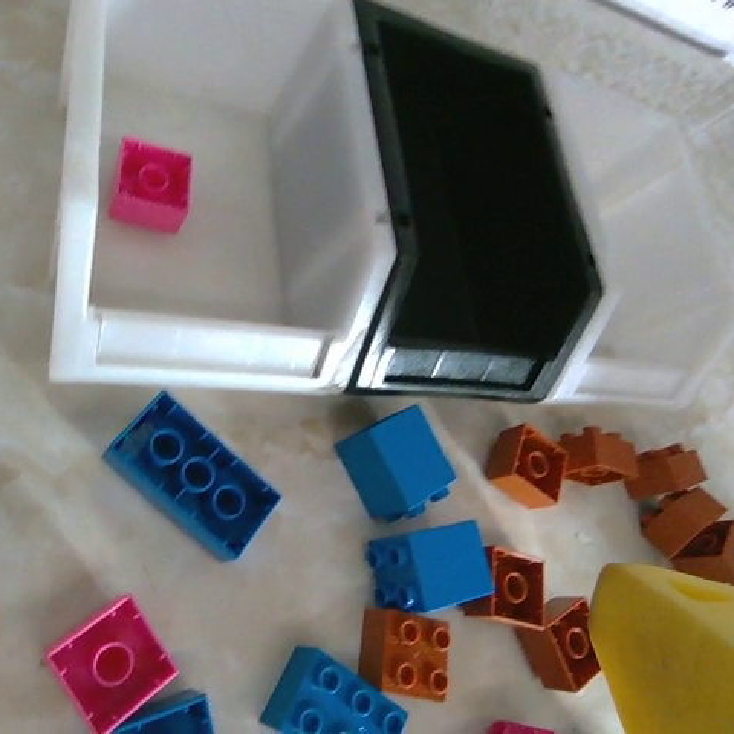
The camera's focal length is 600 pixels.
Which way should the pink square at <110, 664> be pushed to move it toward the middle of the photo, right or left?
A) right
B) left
A
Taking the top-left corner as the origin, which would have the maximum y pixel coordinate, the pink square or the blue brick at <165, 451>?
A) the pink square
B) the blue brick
A
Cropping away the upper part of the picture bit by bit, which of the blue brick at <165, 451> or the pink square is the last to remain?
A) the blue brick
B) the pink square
B
